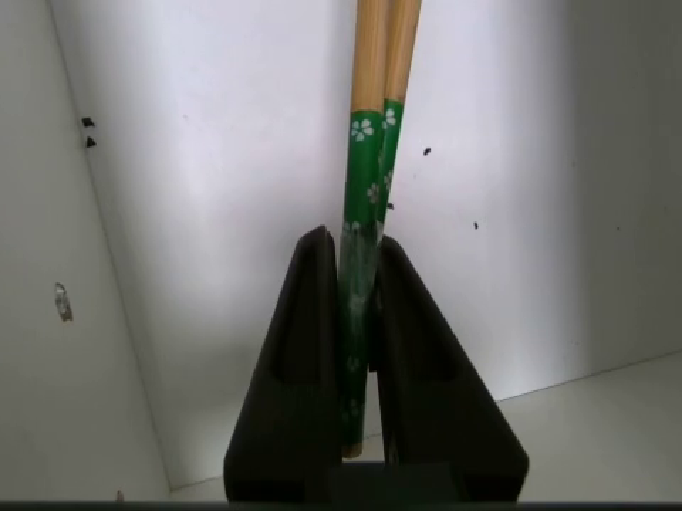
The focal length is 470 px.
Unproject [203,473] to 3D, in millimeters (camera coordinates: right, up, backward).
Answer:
(-59, -94, -196)

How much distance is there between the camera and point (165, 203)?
0.17m

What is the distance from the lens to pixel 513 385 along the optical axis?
21.6cm

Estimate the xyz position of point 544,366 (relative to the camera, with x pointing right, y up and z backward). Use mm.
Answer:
(93, -51, -216)

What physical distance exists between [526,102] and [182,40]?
0.436 feet

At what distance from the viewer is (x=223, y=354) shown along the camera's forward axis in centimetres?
18.7

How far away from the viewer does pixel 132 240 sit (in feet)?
0.57

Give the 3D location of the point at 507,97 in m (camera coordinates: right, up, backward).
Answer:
(0.065, 0.062, -0.185)

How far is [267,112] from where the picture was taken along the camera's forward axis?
0.547ft

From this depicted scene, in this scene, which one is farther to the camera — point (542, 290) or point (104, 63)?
point (542, 290)

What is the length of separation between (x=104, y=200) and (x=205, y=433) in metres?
0.10

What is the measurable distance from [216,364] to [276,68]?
0.385ft

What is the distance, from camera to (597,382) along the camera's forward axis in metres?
0.22

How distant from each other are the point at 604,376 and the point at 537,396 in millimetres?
34

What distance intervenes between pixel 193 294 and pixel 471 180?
0.12 metres

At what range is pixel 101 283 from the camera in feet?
0.52

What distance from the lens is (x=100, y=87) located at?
6.41 inches

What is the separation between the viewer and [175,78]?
163 mm

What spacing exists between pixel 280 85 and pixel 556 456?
0.563 ft
